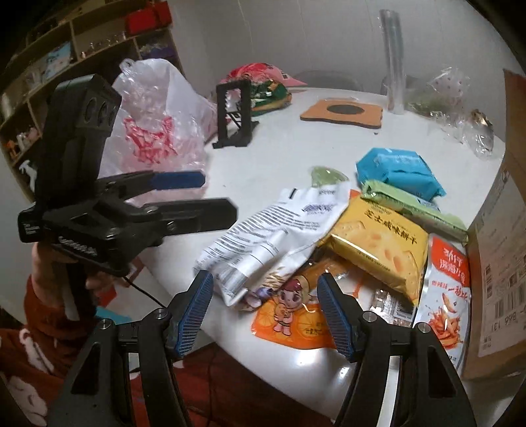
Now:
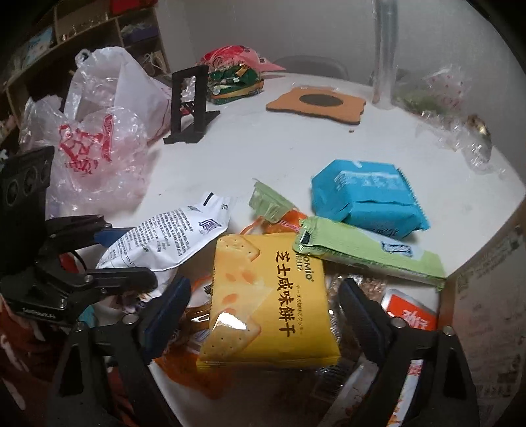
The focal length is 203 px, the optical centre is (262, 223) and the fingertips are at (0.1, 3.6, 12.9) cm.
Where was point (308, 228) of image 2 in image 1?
[369, 183]
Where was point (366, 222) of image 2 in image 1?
[401, 186]
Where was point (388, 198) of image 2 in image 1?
[413, 170]
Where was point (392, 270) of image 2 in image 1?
[428, 218]
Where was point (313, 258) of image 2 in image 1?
[377, 204]
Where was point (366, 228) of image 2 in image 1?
[401, 189]
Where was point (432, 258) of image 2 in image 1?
[455, 219]
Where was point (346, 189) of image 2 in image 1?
[383, 164]
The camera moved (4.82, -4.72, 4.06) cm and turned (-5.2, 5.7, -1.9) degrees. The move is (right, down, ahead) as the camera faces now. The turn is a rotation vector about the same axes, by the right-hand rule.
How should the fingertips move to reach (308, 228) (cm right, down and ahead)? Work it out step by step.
Same point in image 1: (369, 183)
Lens distortion: too large to triangulate
Estimated depth ≈ 12.6 cm
Right of the camera = (x − centre x) × depth / focal length = (308 − 262) × 12.6 / 203 = 2.9 cm
Down from the camera = (y − centre y) × depth / focal length = (228 − 223) × 12.6 / 203 = 0.3 cm
From the fingertips = (right, down, depth) − fingertips = (2.9, 0.3, 12.6) − (0.1, 3.6, 12.9) = (2.8, -3.3, -0.3) cm
Would closing now pinch that exact spot? no
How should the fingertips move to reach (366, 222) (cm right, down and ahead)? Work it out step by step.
Same point in image 1: (401, 186)
Lens distortion: too large to triangulate
Estimated depth ≈ 13.4 cm
Right of the camera ≈ 7.6 cm
Down from the camera ≈ -0.1 cm
From the fingertips = (right, down, depth) − fingertips = (7.6, -0.1, 13.4) − (0.1, 3.6, 12.9) = (7.5, -3.7, 0.5) cm
Would closing now pinch that exact spot? no
